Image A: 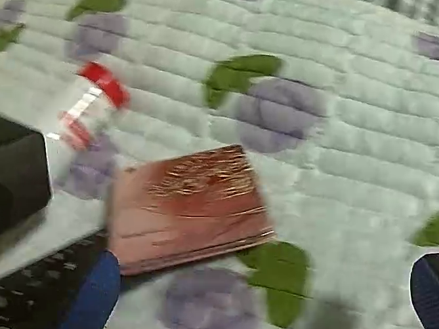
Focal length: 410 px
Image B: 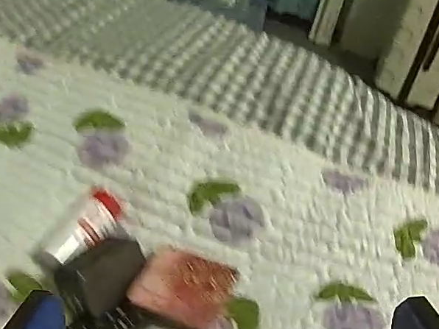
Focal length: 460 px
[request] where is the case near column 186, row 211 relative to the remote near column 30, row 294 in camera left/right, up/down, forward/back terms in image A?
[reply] right by 71 mm, then up by 38 mm, then forward by 20 mm
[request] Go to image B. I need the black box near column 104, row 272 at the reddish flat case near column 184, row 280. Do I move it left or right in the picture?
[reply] right
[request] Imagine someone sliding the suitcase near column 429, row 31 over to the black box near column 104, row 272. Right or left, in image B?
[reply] left
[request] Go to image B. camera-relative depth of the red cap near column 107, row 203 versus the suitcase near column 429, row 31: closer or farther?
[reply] closer
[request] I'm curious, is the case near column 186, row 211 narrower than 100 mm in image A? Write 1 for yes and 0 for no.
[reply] 1
